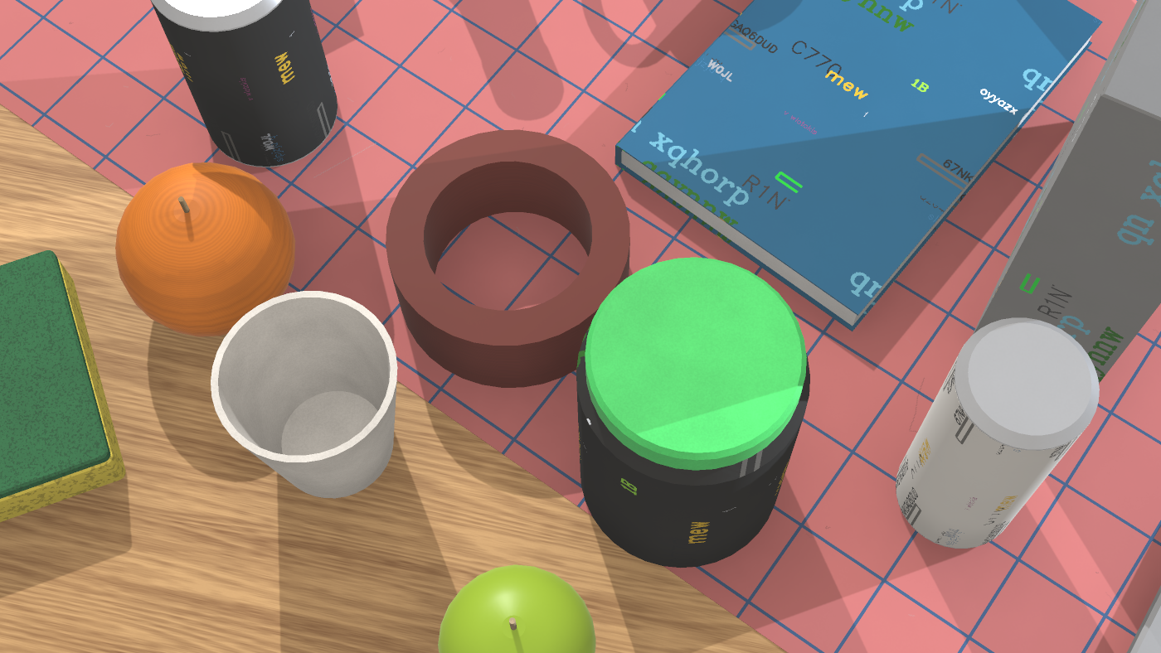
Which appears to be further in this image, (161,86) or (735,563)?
(161,86)

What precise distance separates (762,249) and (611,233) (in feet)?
0.26

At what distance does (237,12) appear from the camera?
0.65 metres

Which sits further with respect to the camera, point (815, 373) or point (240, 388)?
point (815, 373)

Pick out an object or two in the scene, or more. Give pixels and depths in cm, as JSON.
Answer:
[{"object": "jar", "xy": [688, 409], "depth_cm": 55.7}]

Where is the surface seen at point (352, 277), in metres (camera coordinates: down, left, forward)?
(-0.024, 0.109, 0.735)

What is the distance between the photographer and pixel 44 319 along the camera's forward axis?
0.69 metres

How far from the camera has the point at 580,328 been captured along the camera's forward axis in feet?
2.21

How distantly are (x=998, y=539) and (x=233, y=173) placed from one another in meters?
0.38

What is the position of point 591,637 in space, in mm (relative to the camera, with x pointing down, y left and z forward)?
(126, -5, 621)

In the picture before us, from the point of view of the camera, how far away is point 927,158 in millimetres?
736

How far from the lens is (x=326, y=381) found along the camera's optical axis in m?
0.70

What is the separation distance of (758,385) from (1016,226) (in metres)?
0.24

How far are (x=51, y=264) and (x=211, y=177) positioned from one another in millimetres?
93

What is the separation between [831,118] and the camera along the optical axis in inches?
29.37

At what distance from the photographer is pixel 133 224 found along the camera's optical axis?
26.44 inches

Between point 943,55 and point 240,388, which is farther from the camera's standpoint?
point 943,55

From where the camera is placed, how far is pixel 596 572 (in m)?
0.67
